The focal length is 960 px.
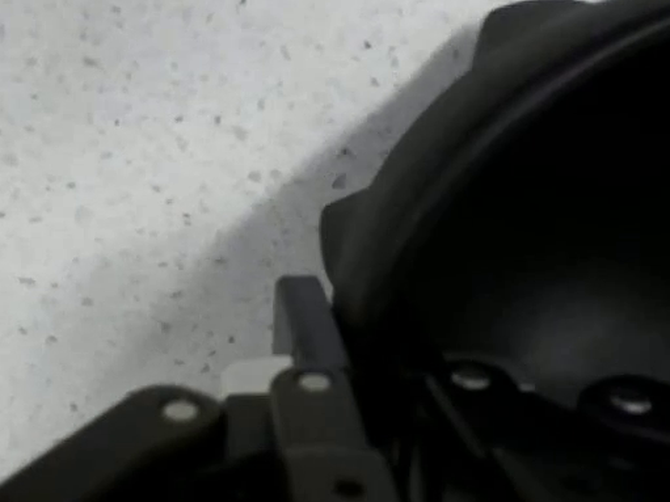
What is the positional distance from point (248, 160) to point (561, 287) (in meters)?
0.071

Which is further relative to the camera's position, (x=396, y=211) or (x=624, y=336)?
(x=624, y=336)

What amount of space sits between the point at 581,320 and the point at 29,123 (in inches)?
4.90

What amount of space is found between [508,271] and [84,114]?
9.5 centimetres

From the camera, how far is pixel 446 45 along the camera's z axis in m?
0.212

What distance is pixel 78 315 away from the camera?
223mm

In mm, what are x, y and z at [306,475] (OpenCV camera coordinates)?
(-3, 23, 99)

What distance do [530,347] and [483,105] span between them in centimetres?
7.9

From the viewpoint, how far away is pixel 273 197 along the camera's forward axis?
21.9 centimetres

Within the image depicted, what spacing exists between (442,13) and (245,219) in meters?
0.062

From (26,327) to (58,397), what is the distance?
0.022 meters

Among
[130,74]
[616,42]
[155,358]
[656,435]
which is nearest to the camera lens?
[656,435]

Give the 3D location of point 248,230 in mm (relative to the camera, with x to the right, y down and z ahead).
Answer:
(-20, -5, 222)

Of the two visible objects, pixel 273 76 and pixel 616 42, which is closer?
pixel 616 42

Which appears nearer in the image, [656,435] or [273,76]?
[656,435]

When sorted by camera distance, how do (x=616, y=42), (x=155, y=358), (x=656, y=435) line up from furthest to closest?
(x=155, y=358) > (x=616, y=42) > (x=656, y=435)

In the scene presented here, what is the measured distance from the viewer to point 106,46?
197mm

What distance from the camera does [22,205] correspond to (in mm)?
208

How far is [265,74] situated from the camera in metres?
0.206

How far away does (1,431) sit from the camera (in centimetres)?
23.3

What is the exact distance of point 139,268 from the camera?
22.1cm

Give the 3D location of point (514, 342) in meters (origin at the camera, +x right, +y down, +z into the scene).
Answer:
(0.037, 0.019, 0.211)

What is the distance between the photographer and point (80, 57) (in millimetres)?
197
